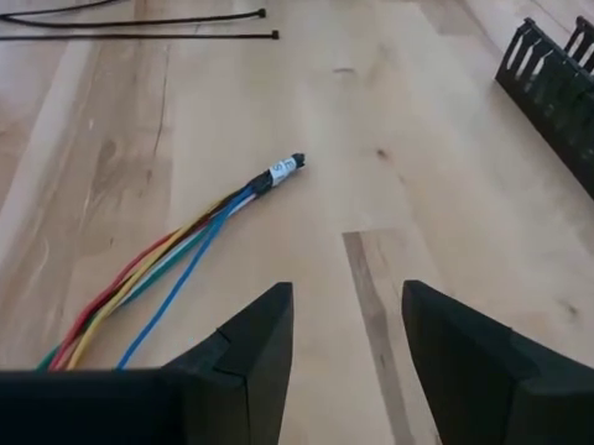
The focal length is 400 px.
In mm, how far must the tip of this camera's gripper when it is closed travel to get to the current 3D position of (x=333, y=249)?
97

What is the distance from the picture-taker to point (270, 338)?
7.1 centimetres

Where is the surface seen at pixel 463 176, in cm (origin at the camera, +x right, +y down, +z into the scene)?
(10.2, -2.8, 24.1)

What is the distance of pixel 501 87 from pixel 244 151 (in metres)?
0.206

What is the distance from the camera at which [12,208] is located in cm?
21.7

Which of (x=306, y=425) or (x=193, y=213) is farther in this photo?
(x=193, y=213)

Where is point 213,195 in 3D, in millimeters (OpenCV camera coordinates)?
(-46, -15, 225)

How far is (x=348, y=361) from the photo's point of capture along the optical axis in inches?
6.68

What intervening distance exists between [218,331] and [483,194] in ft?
0.672

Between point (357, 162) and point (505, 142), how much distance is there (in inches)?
4.13

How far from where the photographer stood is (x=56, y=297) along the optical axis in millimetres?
185

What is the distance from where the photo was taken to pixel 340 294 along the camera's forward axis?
189 millimetres

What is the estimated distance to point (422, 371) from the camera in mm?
90

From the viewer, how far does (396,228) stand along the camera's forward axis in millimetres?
215

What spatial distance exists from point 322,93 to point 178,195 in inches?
5.14

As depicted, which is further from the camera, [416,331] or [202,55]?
[202,55]

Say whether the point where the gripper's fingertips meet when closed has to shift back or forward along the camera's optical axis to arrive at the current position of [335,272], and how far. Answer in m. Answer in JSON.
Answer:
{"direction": "forward", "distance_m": 0.088}

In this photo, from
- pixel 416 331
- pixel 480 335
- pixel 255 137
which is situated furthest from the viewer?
pixel 255 137

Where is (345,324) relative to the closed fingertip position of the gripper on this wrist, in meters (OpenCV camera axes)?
(0.007, 0.027, 0.072)

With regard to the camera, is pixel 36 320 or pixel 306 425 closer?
pixel 306 425

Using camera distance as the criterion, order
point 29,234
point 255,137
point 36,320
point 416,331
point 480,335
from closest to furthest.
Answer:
point 480,335, point 416,331, point 36,320, point 29,234, point 255,137

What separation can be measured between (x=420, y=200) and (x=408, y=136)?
56 mm

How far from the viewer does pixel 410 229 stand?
21.4cm

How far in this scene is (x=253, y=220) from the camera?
8.47 inches

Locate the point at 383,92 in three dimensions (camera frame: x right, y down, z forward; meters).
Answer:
(0.063, -0.096, 0.291)

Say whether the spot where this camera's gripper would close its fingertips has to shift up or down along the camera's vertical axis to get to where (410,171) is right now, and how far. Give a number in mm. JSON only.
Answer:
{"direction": "up", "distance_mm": 50}

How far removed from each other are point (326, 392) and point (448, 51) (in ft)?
0.969
